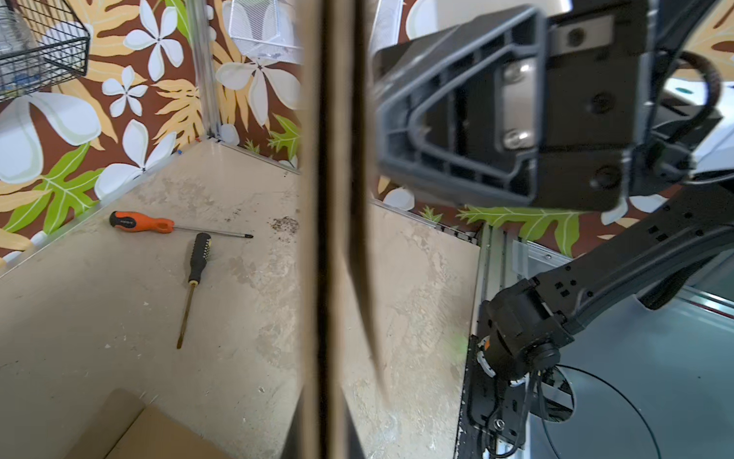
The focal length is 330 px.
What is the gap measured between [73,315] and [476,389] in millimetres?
593

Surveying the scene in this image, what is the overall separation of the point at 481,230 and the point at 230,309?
0.54 m

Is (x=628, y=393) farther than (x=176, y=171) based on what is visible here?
No

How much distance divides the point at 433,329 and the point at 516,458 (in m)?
0.18

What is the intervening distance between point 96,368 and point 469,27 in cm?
54.4

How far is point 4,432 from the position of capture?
33.6 centimetres

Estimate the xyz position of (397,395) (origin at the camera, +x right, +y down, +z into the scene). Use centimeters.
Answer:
(3.8, 21.3, 47.4)

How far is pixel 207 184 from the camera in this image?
68.6 centimetres

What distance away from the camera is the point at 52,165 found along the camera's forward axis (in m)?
0.51

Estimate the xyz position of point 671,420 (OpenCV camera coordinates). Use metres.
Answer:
(0.422, 0.250, 0.538)

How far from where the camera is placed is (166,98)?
0.69 metres

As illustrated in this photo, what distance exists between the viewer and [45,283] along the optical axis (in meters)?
0.46

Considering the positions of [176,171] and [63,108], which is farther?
[176,171]

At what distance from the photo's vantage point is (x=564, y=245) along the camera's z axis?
0.73 meters

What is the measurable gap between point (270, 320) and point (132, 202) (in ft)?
1.27

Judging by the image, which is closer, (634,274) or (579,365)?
(634,274)

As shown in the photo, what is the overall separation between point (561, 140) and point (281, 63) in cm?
69.7

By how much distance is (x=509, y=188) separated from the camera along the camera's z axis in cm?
12.8

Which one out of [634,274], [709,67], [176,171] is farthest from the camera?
[176,171]

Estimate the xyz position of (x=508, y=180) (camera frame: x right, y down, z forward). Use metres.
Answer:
(0.048, -0.016, 0.121)

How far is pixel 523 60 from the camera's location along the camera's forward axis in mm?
117

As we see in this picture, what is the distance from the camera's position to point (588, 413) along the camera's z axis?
1.697 feet

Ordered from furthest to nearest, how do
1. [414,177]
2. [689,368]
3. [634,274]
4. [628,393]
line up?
1. [689,368]
2. [628,393]
3. [634,274]
4. [414,177]
